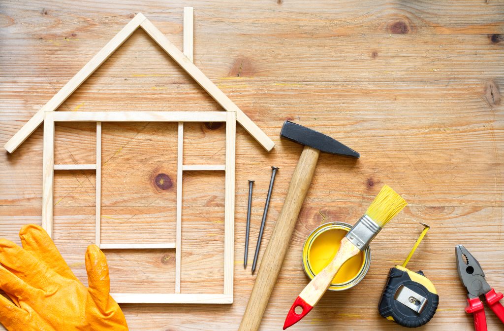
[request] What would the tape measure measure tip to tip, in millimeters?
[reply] 132
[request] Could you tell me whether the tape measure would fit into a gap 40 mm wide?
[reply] nope
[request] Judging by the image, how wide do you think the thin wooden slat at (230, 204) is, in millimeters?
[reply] 10
